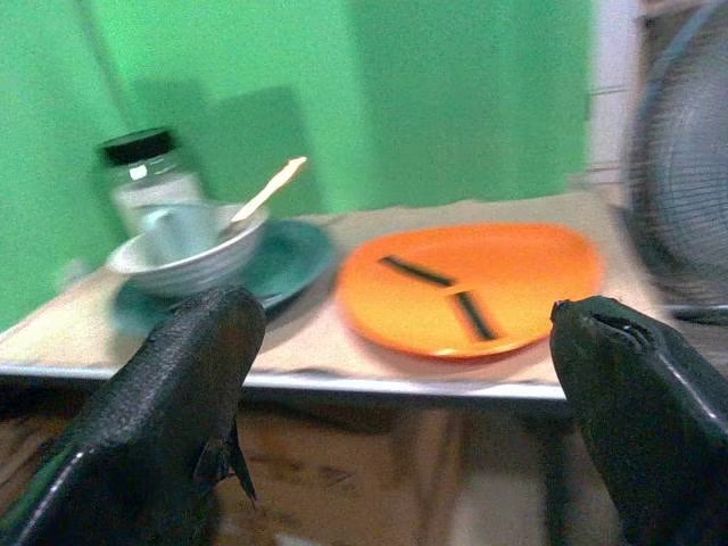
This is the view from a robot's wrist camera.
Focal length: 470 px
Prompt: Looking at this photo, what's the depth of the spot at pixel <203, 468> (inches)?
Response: 2.8 in

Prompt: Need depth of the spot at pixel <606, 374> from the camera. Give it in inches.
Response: 3.1 in

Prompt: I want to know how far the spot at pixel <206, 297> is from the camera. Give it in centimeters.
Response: 8.4 cm

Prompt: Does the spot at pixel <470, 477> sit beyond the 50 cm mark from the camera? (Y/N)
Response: Y

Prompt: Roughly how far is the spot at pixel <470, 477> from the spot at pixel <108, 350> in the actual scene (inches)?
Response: 30.6 in

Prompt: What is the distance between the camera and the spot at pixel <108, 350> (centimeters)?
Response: 42.2 cm

